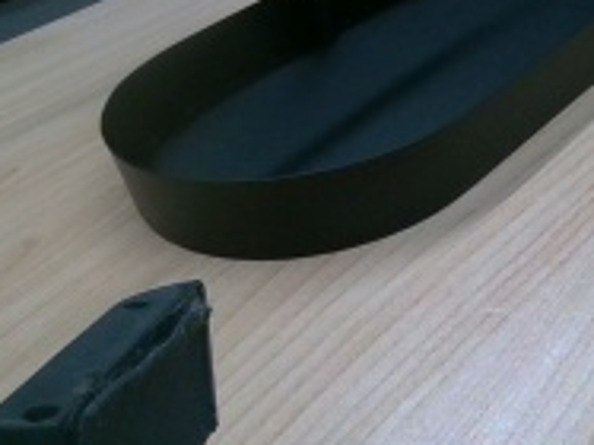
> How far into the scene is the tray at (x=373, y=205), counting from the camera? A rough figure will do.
221mm
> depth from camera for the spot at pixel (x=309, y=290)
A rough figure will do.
215mm
